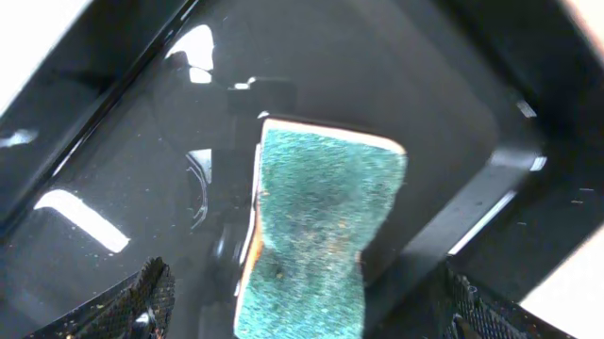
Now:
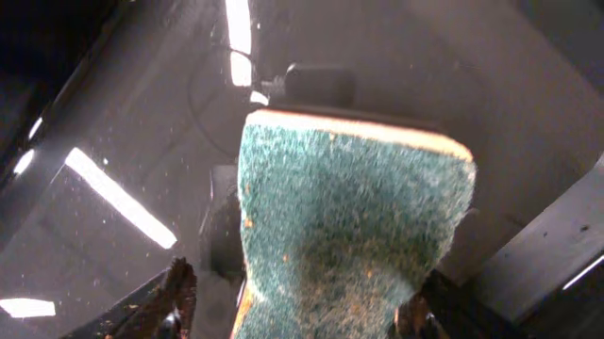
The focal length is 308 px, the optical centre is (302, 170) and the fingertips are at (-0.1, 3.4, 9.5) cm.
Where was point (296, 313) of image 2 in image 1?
[295, 253]
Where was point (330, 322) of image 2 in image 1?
[317, 258]
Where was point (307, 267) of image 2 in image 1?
[303, 221]
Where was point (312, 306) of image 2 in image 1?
[306, 248]
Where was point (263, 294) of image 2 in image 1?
[272, 243]
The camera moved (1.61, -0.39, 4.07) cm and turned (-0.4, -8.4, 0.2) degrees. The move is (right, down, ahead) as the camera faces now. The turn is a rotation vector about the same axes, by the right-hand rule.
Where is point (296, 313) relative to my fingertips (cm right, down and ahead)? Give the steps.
In image 1: (295, 253)
Lens distortion: small
With the camera's turn undone = (295, 253) rotated by (0.4, 8.4, -0.2) degrees = (341, 251)
Parallax in y = 251 - 313 = -62 px
Pixels from centre = 251 - 170 = 81 px
Depth = (focal length * move down - pixels from centre * move ahead) / parallax = (308 * (-0.39) - 81 * 4.07) / (-62) = (-120.12 - 329.67) / (-62) = -449.79 / (-62) = 7.3 cm
Right of the camera = (x - centre x) * depth / focal length = (296 - 302) * 7.3 / 308 = -0.1 cm
Down from the camera = (y - centre y) * depth / focal length = (313 - 170) * 7.3 / 308 = 3.4 cm
Offset = (right, down, depth) - fingertips = (-0.1, 3.4, 7.3) - (-0.1, 3.4, 9.5) = (0.0, 0.0, -2.2) cm
Between the fingers? yes
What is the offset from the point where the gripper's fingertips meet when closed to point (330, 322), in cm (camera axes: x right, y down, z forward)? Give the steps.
In image 1: (317, 258)
Lens distortion: small
With the camera's turn undone = (317, 258) rotated by (0.4, 8.4, -0.2) degrees = (363, 257)
Parallax in y = 257 - 322 = -65 px
Pixels from centre = 257 - 170 = 87 px
Depth = (focal length * move down - pixels from centre * move ahead) / parallax = (308 * (-0.39) - 87 * 4.07) / (-65) = (-120.12 - 354.09) / (-65) = -474.21 / (-65) = 7.3 cm
Right of the camera = (x - centre x) * depth / focal length = (330 - 302) * 7.3 / 308 = 0.7 cm
Down from the camera = (y - centre y) * depth / focal length = (322 - 170) * 7.3 / 308 = 3.6 cm
Offset = (right, down, depth) - fingertips = (0.7, 3.6, 7.3) - (-0.1, 3.4, 9.5) = (0.8, 0.2, -2.2) cm
Between the fingers? yes
